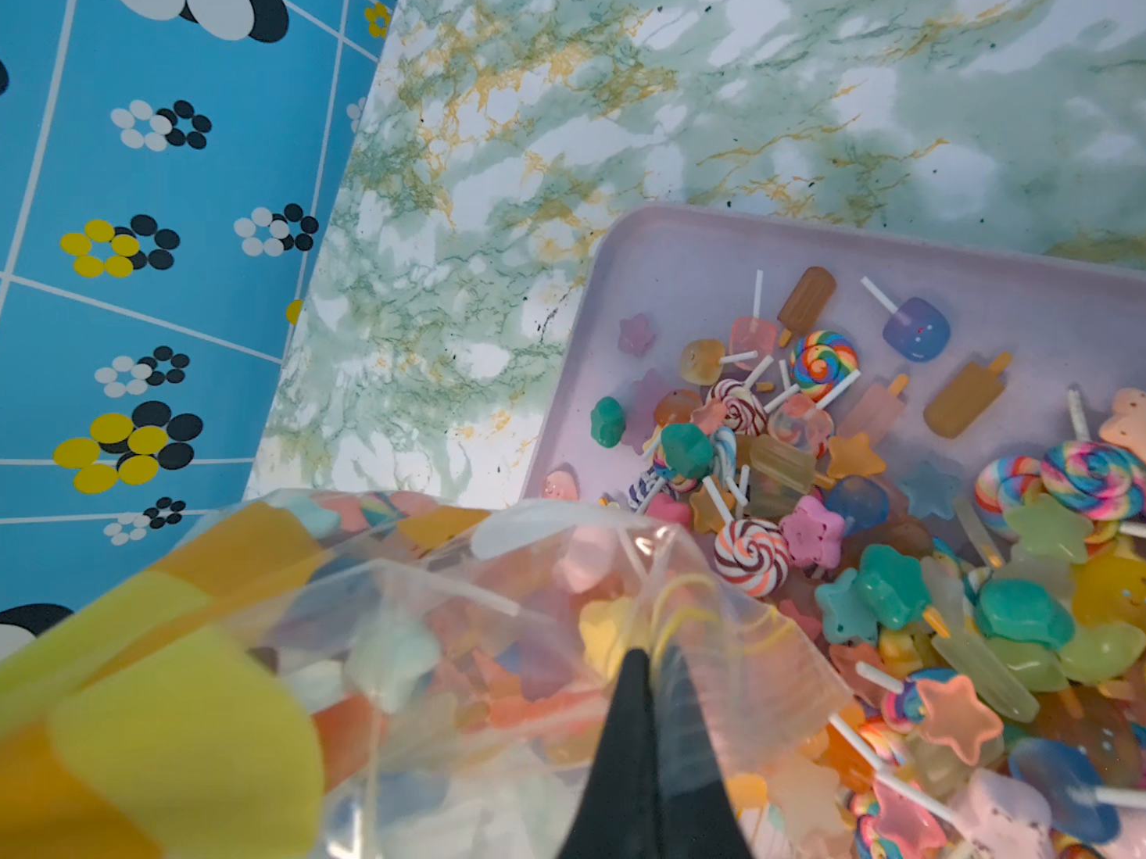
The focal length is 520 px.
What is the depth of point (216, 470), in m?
0.55
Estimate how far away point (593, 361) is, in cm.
29.1
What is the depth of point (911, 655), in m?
0.16
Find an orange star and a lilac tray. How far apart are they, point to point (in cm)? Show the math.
Orange star: pixel (958, 724), depth: about 14.6 cm
Lilac tray: pixel (1104, 329), depth: about 17.7 cm
Offset across the image: about 12.6 cm
Depth offset = 17.7 - 14.6 = 3.1 cm
Straight-line distance = sqrt(offset across the image^2 + depth offset^2) = sqrt(12.6^2 + 3.1^2) = 13.0 cm
